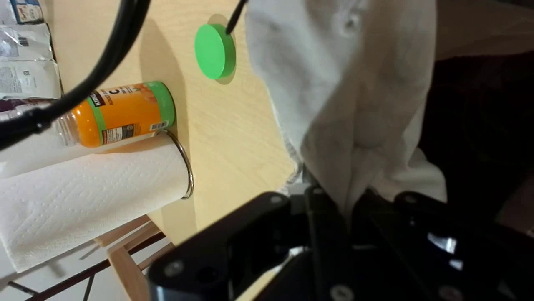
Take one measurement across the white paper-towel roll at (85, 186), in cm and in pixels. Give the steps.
Real span ≈ 12.8 cm
Endpoints: (73, 159), (106, 231)
Span in pixels = √((106 − 73)² + (231 − 159)²) = 79 px
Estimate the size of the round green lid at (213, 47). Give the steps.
Real span ≈ 6.6 cm
Endpoints: (209, 24), (220, 77)
Span in pixels = √((220 − 209)² + (77 − 24)²) = 54 px
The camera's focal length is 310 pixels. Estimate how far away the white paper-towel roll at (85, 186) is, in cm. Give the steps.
Distance from the camera = focal length × real span / span in pixels = 310 × 12.8 / 79 = 50.2 cm
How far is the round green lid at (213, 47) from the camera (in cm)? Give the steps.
Distance from the camera = focal length × real span / span in pixels = 310 × 6.6 / 54 = 37.9 cm
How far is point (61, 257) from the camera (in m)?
1.489
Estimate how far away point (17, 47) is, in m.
1.007
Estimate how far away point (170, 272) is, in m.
0.084
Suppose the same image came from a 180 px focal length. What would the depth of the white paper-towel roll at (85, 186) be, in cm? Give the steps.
Distance from the camera = focal length × real span / span in pixels = 180 × 12.8 / 79 = 29.2 cm
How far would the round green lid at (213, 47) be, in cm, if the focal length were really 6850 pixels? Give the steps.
Distance from the camera = focal length × real span / span in pixels = 6850 × 6.6 / 54 = 837.2 cm
